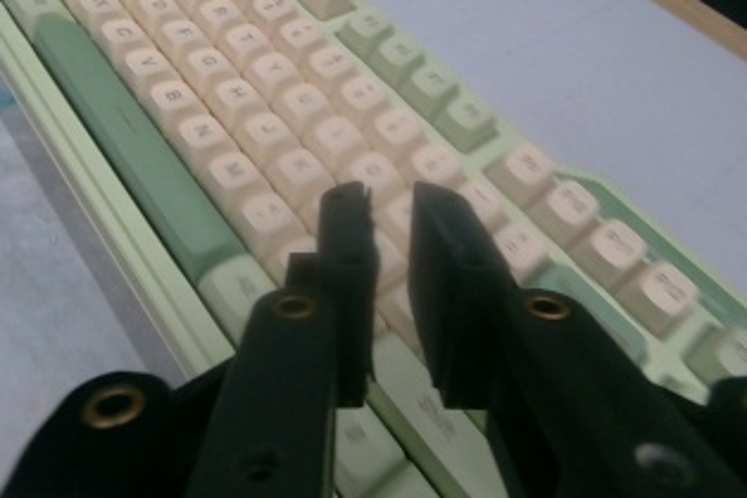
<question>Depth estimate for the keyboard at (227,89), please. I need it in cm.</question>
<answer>I'd say 18 centimeters.</answer>
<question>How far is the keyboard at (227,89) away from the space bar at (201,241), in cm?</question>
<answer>That's roughly 6 centimeters.</answer>
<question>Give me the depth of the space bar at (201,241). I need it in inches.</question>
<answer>6 inches, roughly.</answer>
